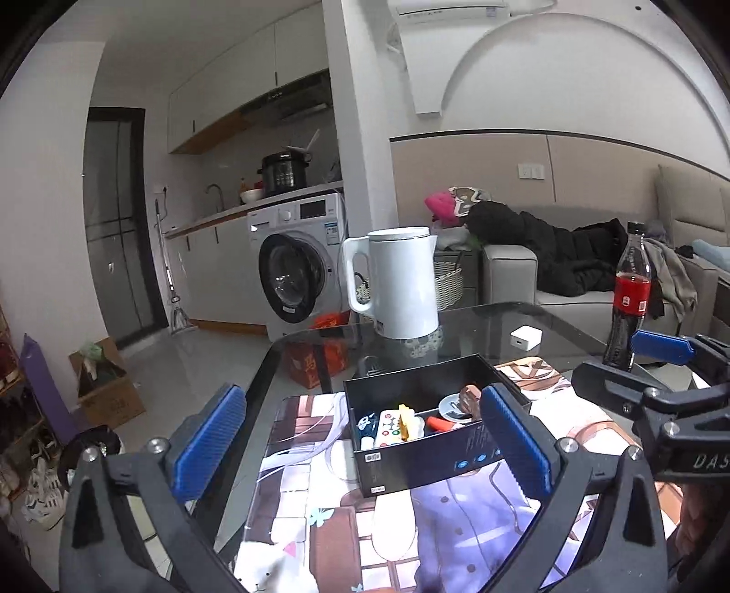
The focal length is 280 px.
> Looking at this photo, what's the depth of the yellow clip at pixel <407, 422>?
0.30 m
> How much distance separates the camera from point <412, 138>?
1.56 m
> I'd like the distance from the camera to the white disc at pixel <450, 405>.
0.32 m
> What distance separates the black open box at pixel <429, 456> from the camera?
0.22 m
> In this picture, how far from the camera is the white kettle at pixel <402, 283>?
0.56 m
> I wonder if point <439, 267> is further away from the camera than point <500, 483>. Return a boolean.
true
